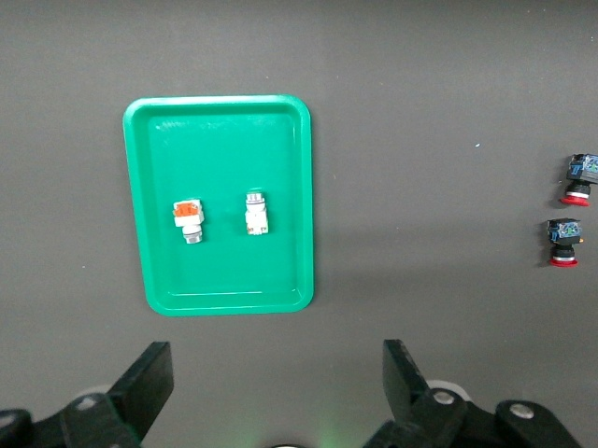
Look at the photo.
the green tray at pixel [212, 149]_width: 26.2 centimeters
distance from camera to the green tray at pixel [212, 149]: 54.3 centimeters
